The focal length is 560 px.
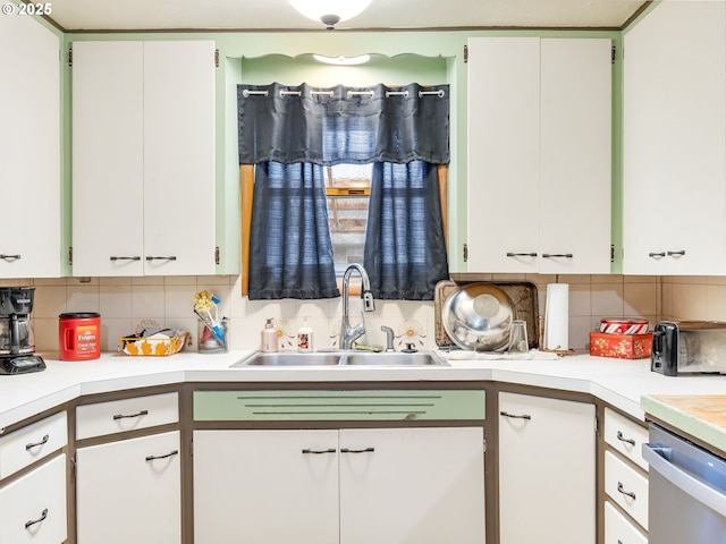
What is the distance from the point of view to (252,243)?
268cm

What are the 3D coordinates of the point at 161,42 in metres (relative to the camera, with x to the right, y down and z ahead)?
(-0.87, -0.99, 2.42)

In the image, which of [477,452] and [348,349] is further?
[348,349]

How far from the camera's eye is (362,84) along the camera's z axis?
274 cm

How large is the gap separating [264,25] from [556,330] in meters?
1.86

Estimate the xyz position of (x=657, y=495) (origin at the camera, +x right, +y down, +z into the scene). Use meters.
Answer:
(0.69, 0.52, 1.31)

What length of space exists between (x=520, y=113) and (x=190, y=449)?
6.28 feet

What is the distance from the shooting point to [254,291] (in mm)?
2678

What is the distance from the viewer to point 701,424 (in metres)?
1.16

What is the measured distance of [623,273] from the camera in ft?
7.84

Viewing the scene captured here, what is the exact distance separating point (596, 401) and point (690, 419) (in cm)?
74

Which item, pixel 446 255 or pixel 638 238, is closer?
pixel 638 238

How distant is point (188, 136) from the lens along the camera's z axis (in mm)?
2424

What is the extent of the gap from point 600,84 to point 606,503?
1676 mm

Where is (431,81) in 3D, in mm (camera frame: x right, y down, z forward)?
(333, -927, 2729)

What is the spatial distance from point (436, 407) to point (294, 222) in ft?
3.65

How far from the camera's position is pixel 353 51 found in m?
2.47

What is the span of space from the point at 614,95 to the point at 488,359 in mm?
1260

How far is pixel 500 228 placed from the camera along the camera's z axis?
2.43m

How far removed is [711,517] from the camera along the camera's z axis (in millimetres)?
1087

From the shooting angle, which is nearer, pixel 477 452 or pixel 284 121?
pixel 477 452
